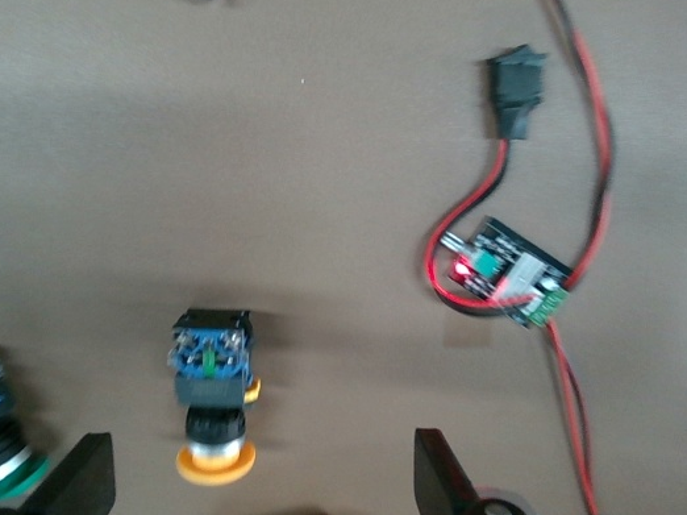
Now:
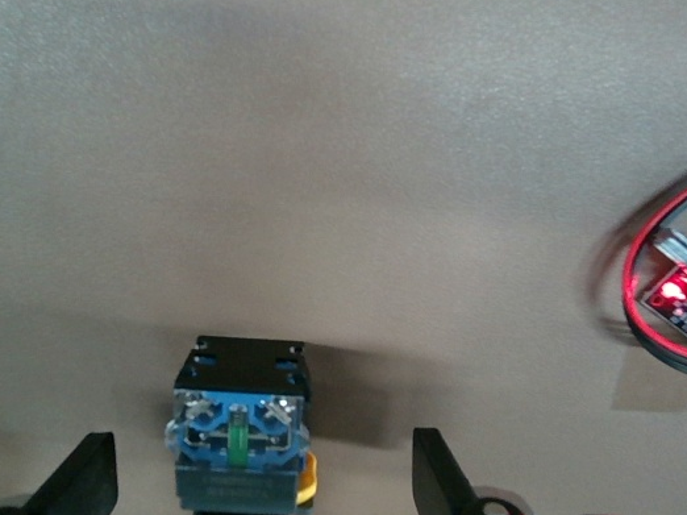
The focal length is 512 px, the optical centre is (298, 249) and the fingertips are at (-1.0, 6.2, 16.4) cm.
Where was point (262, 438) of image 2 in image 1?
[222, 359]
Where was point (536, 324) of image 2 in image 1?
[388, 293]
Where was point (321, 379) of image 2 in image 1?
[262, 333]
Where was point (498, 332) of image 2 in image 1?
[366, 299]
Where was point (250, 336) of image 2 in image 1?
[218, 307]
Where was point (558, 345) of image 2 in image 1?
[403, 307]
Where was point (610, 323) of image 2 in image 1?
[430, 291]
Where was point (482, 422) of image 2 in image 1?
[364, 357]
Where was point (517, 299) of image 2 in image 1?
[375, 278]
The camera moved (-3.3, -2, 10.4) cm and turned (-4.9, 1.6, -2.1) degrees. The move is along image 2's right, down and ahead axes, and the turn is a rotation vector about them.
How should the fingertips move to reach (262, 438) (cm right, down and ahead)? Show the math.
Same point in image 1: (222, 359)
Lens distortion: small
With the camera's turn undone = (222, 359) rotated by (4.9, -1.6, 2.1) degrees = (205, 311)
Parallax in y = 311 - 438 = -127 px
Pixels from centre = 311 - 249 = 62 px
Depth = (focal length · move down - pixels from centre · move ahead) / parallax = (512 · (-2) - 62 · 10.4) / (-127) = (-1024 - 644.8) / (-127) = -1668.8 / (-127) = 13.1 cm
Right of the camera = (x - centre x) · depth / focal length = (262 - 298) · 13.1 / 512 = -0.9 cm
Down from the camera = (y - centre y) · depth / focal length = (438 - 249) · 13.1 / 512 = 4.8 cm
From the fingertips = (right, down, depth) - fingertips = (-0.9, 4.8, 13.1) - (-1.0, 6.2, 16.4) = (0.1, -1.4, -3.3) cm
Between the fingers? maybe
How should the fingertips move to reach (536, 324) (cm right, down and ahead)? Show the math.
Same point in image 1: (388, 293)
Lens distortion: small
With the camera's turn undone = (388, 293) rotated by (4.9, -1.6, 2.1) degrees = (372, 252)
Parallax in x = 372 - 536 = -164 px
Pixels from centre = 372 - 298 = 74 px
Depth = (focal length · move right - pixels from centre · move ahead) / parallax = (512 · (-3.3) - 74 · 10.4) / (-164) = (-1689.6 - 769.6) / (-164) = -2459.2 / (-164) = 15.0 cm
Right of the camera = (x - centre x) · depth / focal length = (536 - 298) · 15.0 / 512 = 7.0 cm
Down from the camera = (y - centre y) · depth / focal length = (324 - 249) · 15.0 / 512 = 2.2 cm
From the fingertips = (right, down, depth) - fingertips = (7.0, 2.2, 15.0) - (-1.0, 6.2, 16.4) = (8.0, -4.0, -1.4) cm
Between the fingers? no
